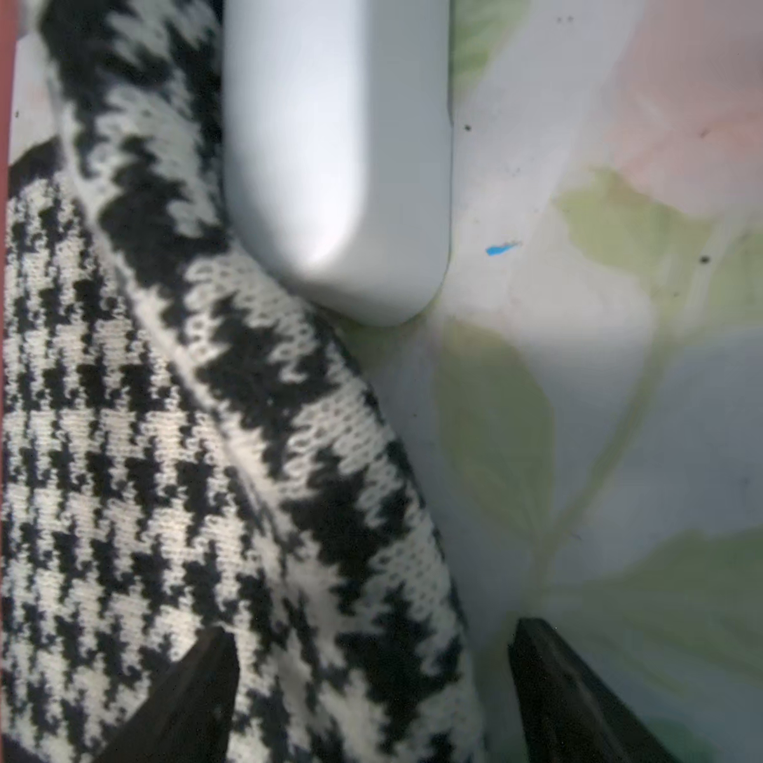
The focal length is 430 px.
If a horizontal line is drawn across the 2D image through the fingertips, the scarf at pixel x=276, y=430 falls above it.
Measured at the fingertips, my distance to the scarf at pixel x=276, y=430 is 5.4cm.
